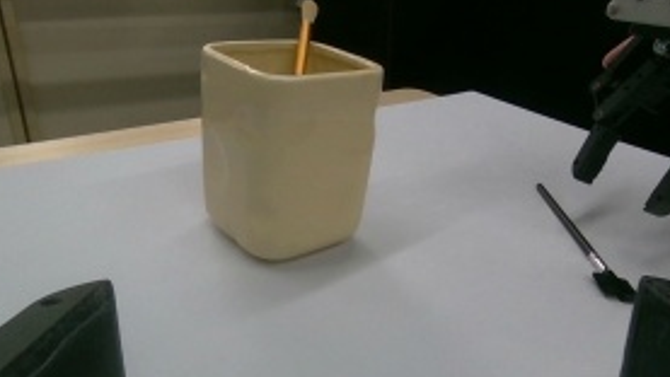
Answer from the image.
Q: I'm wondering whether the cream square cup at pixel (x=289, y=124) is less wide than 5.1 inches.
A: yes
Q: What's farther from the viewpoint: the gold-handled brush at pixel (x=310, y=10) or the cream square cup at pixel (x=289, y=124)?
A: the gold-handled brush
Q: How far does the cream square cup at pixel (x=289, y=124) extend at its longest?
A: 5.4 inches
